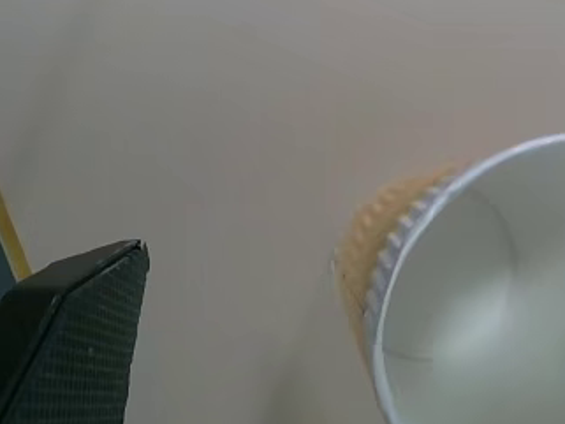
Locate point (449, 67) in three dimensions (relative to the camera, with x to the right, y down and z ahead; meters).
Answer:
(0.052, -0.045, 0.211)

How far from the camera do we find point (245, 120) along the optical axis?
0.203 metres

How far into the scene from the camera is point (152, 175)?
7.94 inches

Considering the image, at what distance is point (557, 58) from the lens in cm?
21.6

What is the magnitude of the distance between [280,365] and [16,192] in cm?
9.0

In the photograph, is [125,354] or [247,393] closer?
[125,354]

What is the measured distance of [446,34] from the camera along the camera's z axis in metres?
0.209

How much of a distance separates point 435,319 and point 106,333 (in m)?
0.139

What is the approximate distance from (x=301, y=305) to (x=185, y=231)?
0.133ft

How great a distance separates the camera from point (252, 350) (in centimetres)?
20.6

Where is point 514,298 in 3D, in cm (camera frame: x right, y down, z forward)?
(7.0, 2.6, 20.6)

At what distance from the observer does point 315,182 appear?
8.16 inches

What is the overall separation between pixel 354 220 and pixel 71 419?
0.142 m

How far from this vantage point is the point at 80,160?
0.199m

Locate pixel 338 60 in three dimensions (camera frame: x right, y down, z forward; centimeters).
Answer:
(1.7, -4.5, 20.5)

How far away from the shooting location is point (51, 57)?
0.195m

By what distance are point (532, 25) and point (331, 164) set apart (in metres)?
0.079

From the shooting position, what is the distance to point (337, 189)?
20.8cm

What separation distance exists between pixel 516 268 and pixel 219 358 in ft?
0.303

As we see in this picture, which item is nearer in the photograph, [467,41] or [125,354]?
[125,354]

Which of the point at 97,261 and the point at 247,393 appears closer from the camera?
the point at 97,261
